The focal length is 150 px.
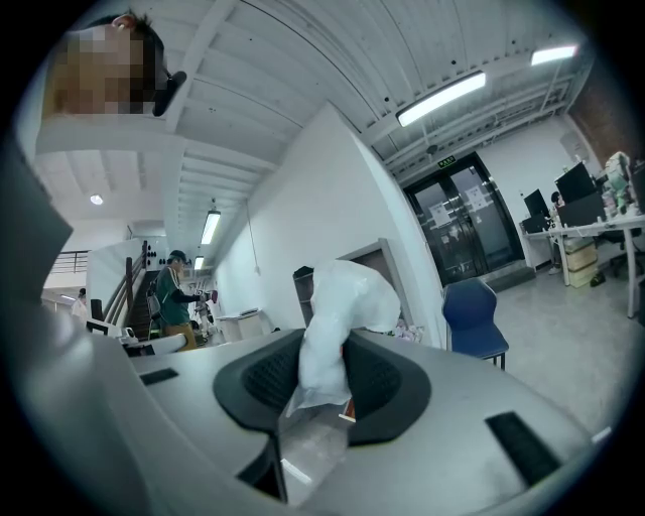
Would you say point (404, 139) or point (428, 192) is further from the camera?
point (428, 192)

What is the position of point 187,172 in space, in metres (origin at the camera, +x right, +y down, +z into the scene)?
(-1.890, -1.185, 1.594)

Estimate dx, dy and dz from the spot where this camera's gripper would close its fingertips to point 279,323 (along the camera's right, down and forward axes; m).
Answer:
(-0.575, 0.892, 1.904)

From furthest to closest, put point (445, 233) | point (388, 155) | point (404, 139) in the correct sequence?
1. point (445, 233)
2. point (388, 155)
3. point (404, 139)

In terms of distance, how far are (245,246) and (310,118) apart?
2.314 meters

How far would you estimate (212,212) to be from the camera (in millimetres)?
2103

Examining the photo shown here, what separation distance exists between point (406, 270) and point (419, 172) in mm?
3130

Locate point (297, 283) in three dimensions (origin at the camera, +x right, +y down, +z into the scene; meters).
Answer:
(-0.233, 0.278, 1.504)

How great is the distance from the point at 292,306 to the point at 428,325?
4.661 ft

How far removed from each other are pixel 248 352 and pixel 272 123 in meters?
2.167

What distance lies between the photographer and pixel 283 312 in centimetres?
191.7

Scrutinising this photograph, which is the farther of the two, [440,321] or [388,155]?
[388,155]

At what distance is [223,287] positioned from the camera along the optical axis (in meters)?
4.066

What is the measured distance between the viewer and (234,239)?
3138mm

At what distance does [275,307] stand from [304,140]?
220.4 cm

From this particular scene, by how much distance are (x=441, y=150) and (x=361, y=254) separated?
342.6 centimetres

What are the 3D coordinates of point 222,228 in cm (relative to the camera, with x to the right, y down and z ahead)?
(-239.6, -67.6, 329.8)

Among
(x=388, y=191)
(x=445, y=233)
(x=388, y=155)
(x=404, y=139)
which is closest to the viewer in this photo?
(x=388, y=191)

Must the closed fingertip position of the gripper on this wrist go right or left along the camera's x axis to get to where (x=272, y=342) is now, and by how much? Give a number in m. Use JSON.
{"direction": "left", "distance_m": 0.021}

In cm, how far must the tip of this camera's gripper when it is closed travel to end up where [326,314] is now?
2.3

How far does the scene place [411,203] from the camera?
3.375 metres

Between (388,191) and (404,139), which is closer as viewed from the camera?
(388,191)

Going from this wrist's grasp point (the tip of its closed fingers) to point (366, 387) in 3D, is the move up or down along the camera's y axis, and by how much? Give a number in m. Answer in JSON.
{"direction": "down", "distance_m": 0.023}

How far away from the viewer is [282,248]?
1.857 m

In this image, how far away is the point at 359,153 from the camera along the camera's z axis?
43.76 inches

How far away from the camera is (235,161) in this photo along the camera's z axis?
1.771m

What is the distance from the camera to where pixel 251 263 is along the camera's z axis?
2.519m
